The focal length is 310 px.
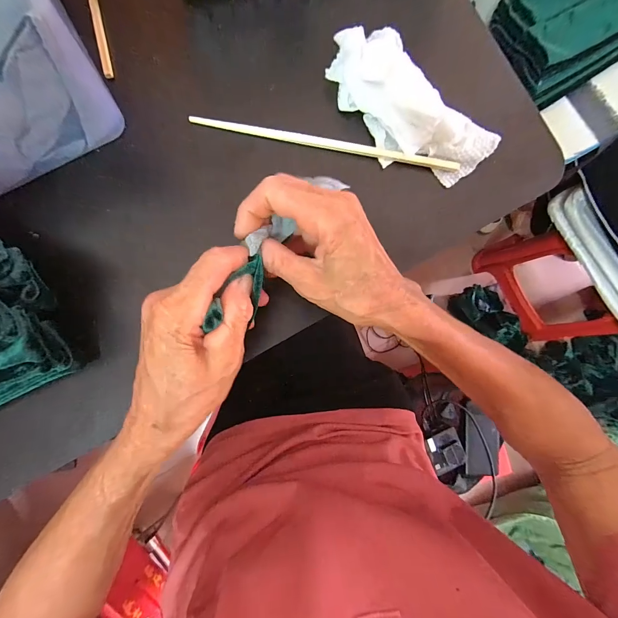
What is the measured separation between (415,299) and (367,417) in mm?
251

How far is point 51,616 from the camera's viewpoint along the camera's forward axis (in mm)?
201

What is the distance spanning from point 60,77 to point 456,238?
1.030 feet

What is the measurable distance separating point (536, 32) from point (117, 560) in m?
0.633

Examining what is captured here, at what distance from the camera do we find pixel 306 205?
18.1 centimetres

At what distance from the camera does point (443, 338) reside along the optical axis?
21.3 centimetres

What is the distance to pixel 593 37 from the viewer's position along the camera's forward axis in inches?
13.54

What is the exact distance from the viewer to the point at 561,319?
1.150 metres

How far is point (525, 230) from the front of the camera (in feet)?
3.075

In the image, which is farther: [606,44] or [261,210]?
[606,44]

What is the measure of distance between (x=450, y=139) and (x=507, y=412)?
0.230m

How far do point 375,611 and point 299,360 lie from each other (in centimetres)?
34.7

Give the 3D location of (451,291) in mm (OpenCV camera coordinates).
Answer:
(541, -65, 1166)

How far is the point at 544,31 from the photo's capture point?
1.093ft

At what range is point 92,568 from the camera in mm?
210

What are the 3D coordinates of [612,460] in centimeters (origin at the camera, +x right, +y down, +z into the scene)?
(23.2, 11.6, 23.4)

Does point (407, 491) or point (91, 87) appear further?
point (407, 491)

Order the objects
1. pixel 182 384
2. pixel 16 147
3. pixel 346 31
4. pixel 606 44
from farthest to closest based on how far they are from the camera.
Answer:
pixel 606 44 > pixel 346 31 > pixel 16 147 > pixel 182 384

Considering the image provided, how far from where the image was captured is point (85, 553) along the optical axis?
7.98 inches

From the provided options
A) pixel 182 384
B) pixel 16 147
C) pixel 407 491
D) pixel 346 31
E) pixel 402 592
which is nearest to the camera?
pixel 182 384

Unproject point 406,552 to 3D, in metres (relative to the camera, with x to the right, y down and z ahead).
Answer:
(0.072, 0.180, 0.226)

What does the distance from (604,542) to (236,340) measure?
27.4cm

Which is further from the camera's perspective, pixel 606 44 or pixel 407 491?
pixel 606 44
